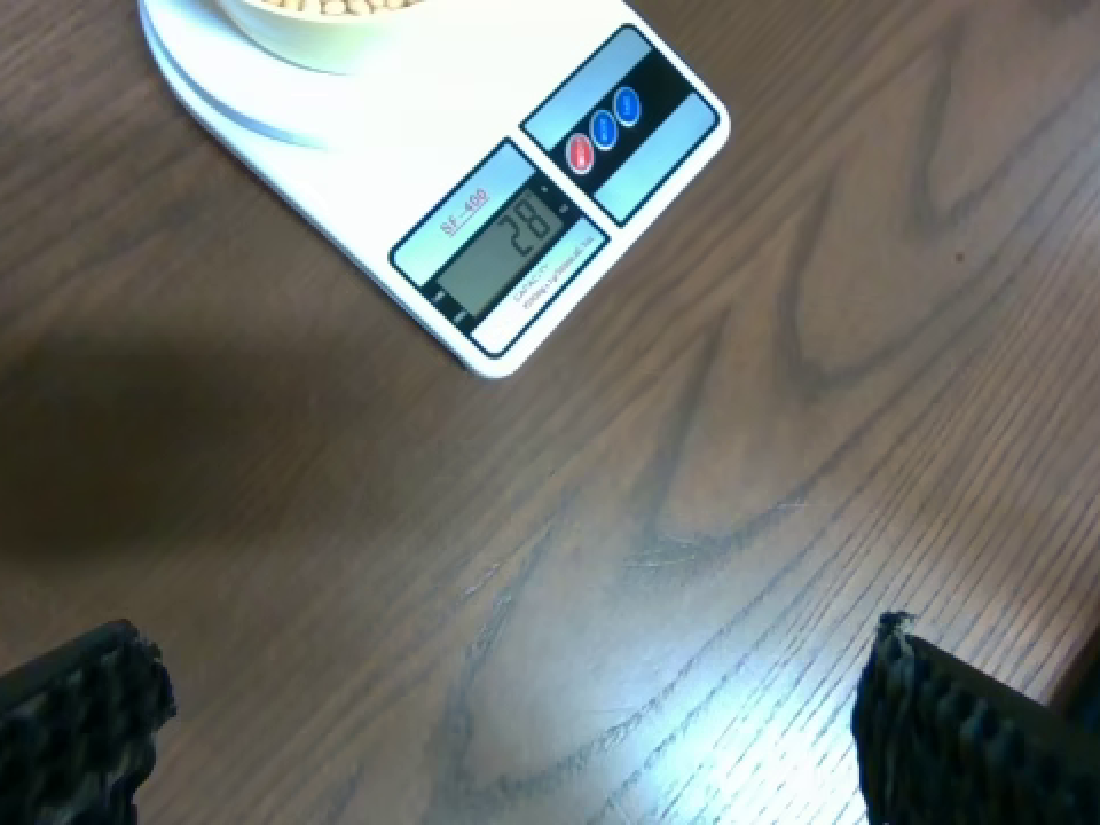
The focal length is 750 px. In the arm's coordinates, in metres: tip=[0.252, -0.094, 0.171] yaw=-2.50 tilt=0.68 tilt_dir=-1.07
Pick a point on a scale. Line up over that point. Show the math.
Scale: at (489, 159)
Where the gripper would land: (458, 610)
Offset right in the image ≈ 0.006 m
Offset up in the image ≈ 0.165 m
Image right, in the arm's axes = (cos(yaw), sin(yaw)) = (cos(-2.50), sin(-2.50)) = (-0.801, -0.598)
Image up, in the arm's axes = (-sin(yaw), cos(yaw)) = (0.598, -0.801)
Move = offset right × image right + offset up × image up = 0.006 × (-0.801, -0.598) + 0.165 × (0.598, -0.801) = (0.094, -0.136) m
Target = tip + move = (0.252, -0.094) + (0.094, -0.136) = (0.346, -0.230) m
Distance to move = √(0.094² + (-0.136)²) = 0.165 m
Lined up already (within 0.02 m)? 0.165 ≥ 0.02, so no
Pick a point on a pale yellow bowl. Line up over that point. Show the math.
Pale yellow bowl: at (335, 44)
Where the gripper would land: (458, 610)
Offset right in the image ≈ -0.046 m
Offset up in the image ≈ 0.177 m
Image right, in the arm's axes = (cos(yaw), sin(yaw)) = (cos(-2.50), sin(-2.50)) = (-0.801, -0.598)
Image up, in the arm's axes = (-sin(yaw), cos(yaw)) = (0.598, -0.801)
Move = offset right × image right + offset up × image up = -0.046 × (-0.801, -0.598) + 0.177 × (0.598, -0.801) = (0.143, -0.114) m
Target = tip + move = (0.252, -0.094) + (0.143, -0.114) = (0.395, -0.208) m
Distance to move = √(0.143² + (-0.114)²) = 0.183 m
Lined up already (within 0.02 m)? 0.183 ≥ 0.02, so no
